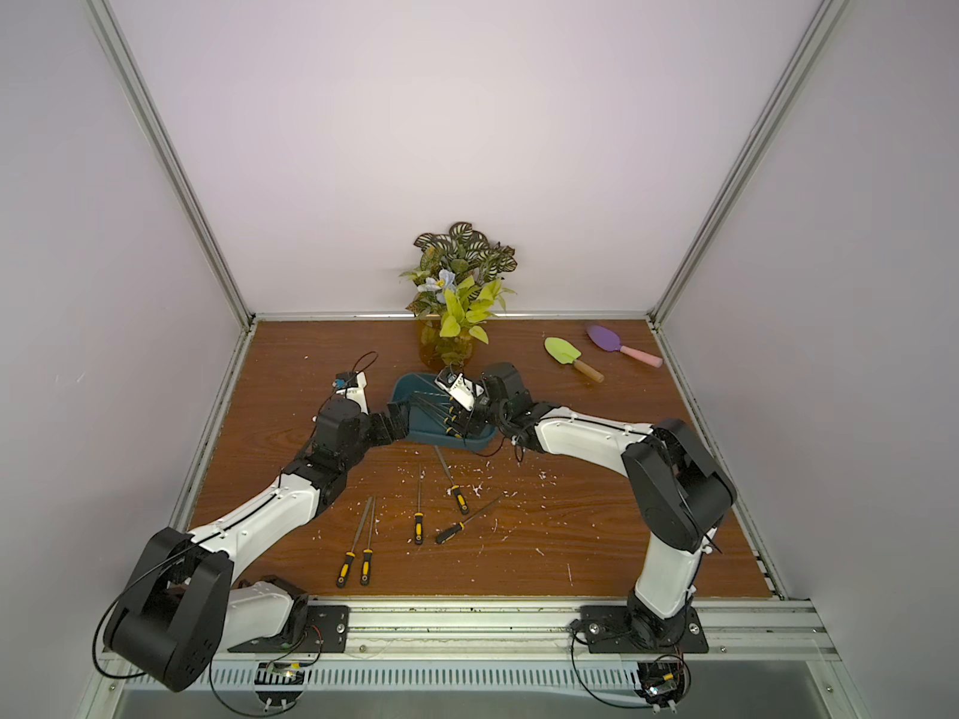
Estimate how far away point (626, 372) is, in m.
1.126
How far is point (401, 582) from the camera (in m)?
0.808
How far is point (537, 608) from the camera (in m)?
0.787
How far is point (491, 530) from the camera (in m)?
0.863
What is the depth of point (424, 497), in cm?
90.0
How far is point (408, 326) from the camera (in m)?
1.119
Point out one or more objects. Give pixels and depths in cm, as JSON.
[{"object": "long file yellow handle", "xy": [344, 576], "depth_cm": 80.0}, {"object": "green trowel wooden handle", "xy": [561, 349], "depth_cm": 116.6}, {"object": "artificial plant bouquet", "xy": [460, 272], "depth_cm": 105.8}, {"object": "amber glass vase", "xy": [448, 353], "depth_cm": 111.4}, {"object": "purple trowel pink handle", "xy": [600, 335], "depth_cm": 118.9}, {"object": "aluminium rail", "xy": [461, 633], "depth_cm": 76.4}]
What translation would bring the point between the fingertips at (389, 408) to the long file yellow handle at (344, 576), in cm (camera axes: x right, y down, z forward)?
-7.6, 29.9, -7.6
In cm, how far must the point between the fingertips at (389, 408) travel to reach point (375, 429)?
10.2
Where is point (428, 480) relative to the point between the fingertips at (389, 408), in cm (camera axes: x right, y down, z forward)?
7.7, 16.0, 5.8
